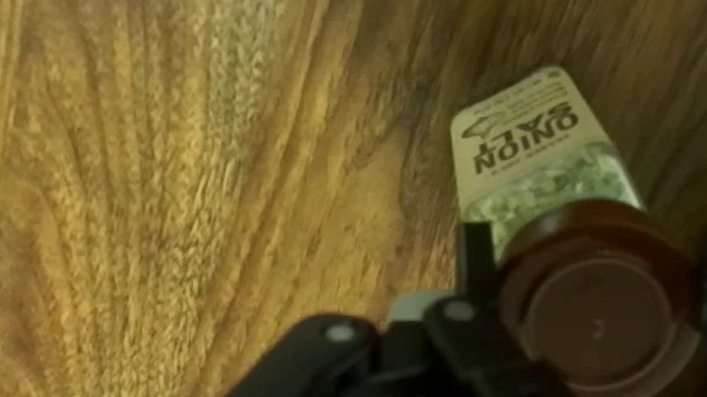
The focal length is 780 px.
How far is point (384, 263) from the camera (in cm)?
28.1
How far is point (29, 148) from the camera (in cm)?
25.7
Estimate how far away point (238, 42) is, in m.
0.246
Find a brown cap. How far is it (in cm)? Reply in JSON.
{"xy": [598, 285], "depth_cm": 15.8}
